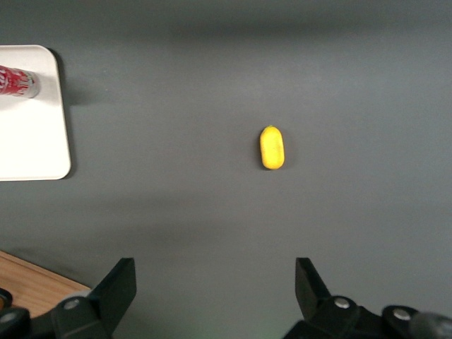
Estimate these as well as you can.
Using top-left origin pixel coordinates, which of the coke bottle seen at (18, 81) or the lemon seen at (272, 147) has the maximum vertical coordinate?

the lemon

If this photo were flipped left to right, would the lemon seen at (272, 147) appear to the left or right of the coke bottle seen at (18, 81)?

left

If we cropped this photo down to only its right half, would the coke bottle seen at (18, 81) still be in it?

no

